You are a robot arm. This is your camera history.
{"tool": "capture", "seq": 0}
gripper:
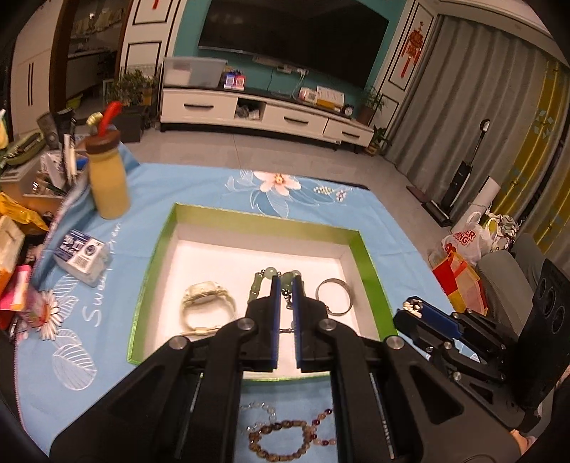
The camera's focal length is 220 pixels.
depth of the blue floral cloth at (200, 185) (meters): 0.414
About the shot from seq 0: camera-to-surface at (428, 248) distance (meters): 1.339
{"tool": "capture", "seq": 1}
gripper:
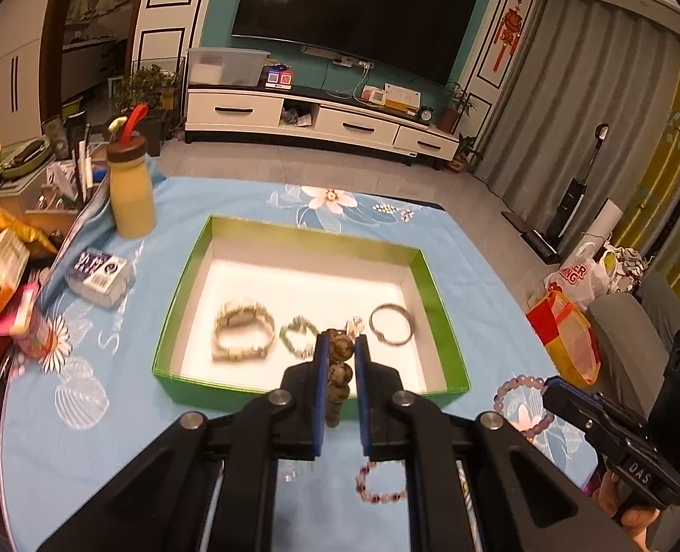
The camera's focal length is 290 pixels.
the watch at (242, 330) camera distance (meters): 0.296
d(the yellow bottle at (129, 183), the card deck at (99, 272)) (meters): 0.126
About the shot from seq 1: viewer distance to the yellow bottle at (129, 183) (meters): 0.292
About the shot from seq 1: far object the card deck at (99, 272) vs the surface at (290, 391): card deck at (99, 272)
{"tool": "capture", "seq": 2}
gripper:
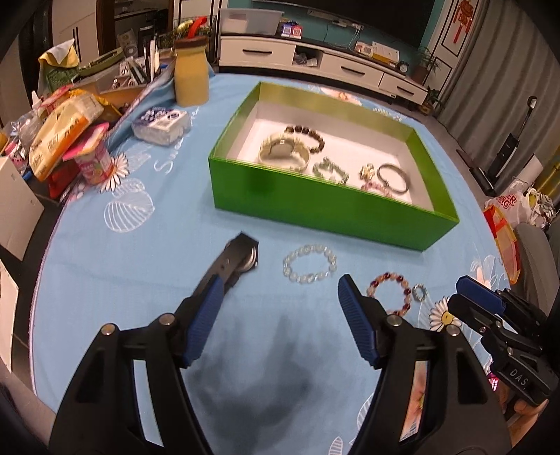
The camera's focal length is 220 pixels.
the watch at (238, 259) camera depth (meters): 0.173
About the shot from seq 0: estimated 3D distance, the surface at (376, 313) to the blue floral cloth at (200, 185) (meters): 0.385
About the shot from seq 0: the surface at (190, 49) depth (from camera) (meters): 1.253
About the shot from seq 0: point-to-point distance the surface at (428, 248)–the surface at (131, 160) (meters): 1.701
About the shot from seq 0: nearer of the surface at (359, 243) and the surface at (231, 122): surface at (359, 243)
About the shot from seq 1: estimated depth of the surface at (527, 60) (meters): 1.628
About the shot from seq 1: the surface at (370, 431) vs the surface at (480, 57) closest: surface at (370, 431)
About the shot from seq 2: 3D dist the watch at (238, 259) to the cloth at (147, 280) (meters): 0.096
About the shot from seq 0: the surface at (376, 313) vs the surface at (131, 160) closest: surface at (376, 313)
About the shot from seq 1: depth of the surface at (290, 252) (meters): 0.359
